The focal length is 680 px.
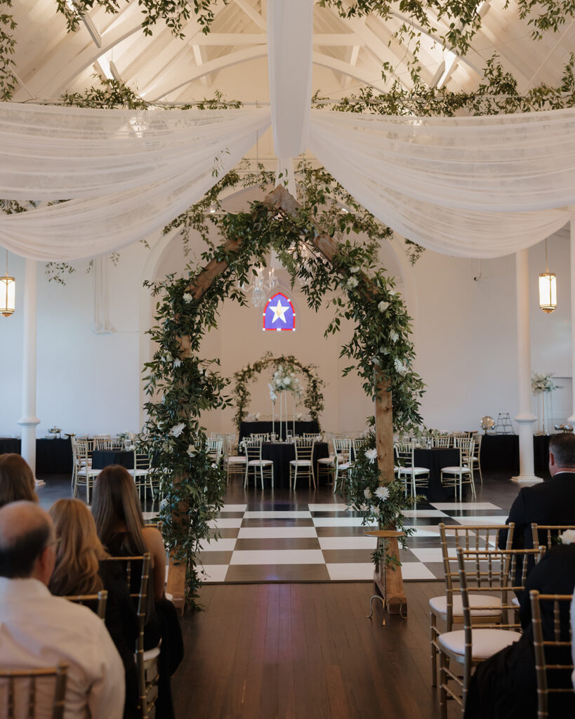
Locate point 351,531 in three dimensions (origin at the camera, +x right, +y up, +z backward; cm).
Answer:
(76, -203, -811)

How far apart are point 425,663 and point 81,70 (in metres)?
9.82

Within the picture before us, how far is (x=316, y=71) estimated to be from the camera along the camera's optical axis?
16188 mm

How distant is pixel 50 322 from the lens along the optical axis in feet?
50.1

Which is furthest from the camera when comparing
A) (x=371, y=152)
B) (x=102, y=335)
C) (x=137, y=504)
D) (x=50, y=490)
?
(x=102, y=335)

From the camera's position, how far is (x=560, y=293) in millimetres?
15500

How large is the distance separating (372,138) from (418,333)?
11.7m

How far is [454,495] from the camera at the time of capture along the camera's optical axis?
10.7 metres

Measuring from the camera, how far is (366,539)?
760 centimetres

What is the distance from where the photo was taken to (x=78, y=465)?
11.8 meters

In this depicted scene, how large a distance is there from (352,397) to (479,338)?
3673mm

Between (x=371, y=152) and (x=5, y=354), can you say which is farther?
(x=5, y=354)

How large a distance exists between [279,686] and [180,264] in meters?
13.8

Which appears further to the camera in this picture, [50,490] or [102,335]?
[102,335]

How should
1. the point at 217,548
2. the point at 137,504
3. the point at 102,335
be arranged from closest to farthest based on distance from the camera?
the point at 137,504
the point at 217,548
the point at 102,335

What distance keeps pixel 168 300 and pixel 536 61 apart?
6.90 m

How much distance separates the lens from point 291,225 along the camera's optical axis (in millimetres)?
5262

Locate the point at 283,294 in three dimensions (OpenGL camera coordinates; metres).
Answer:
(-0.09, 1.73, -18.22)

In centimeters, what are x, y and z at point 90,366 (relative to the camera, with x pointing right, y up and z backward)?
(-435, -15, -1513)

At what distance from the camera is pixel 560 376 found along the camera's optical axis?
15.4 metres

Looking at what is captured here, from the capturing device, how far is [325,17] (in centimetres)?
1350

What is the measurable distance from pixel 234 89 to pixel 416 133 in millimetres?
13075

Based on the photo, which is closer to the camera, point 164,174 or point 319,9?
point 164,174
